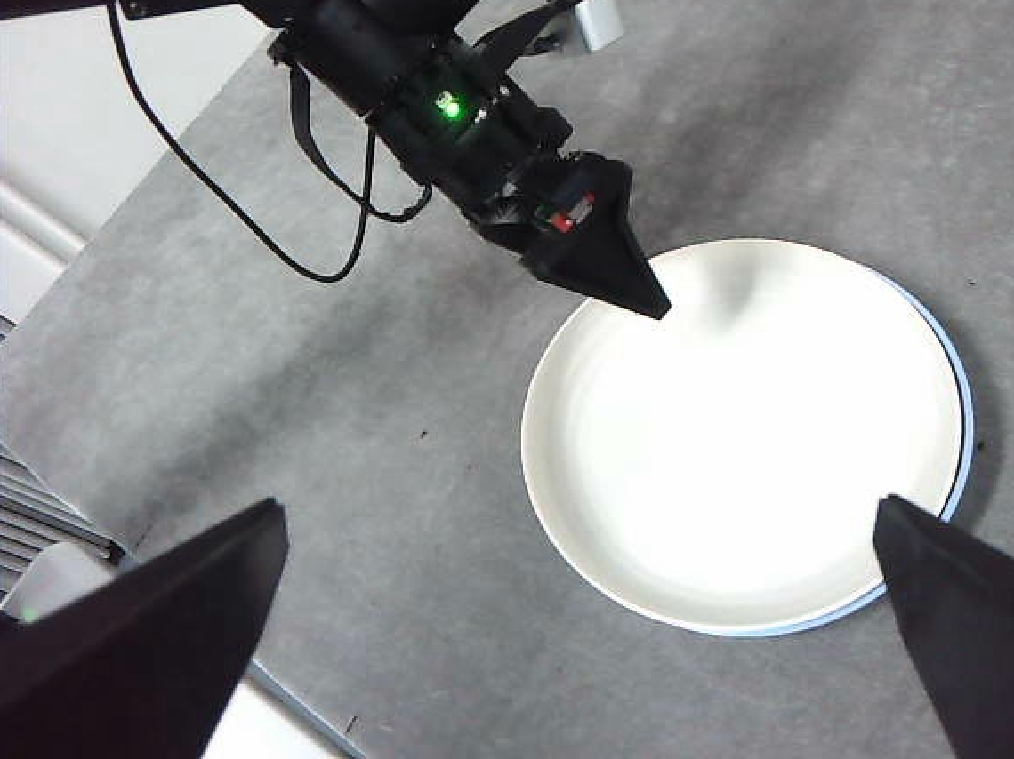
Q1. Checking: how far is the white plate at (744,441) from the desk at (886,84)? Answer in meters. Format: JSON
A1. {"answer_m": 0.248}

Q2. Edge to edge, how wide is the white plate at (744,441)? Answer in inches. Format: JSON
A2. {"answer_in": 8.4}

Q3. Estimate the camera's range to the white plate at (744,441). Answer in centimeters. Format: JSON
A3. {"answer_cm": 39.6}

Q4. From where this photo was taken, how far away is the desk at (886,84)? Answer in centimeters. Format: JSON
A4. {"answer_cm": 48.8}

